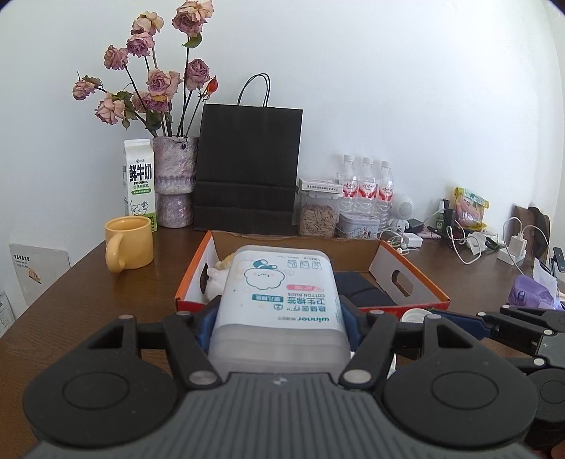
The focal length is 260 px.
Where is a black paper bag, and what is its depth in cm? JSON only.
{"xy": [248, 147], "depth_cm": 62.0}
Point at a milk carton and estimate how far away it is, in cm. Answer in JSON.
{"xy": [138, 171], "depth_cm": 54.9}
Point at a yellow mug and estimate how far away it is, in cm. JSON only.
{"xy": [128, 234], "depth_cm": 40.3}
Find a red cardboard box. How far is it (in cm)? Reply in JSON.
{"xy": [375, 260], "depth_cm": 49.1}
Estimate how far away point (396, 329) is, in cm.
9.0
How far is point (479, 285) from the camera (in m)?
0.478
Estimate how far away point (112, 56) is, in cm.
41.2
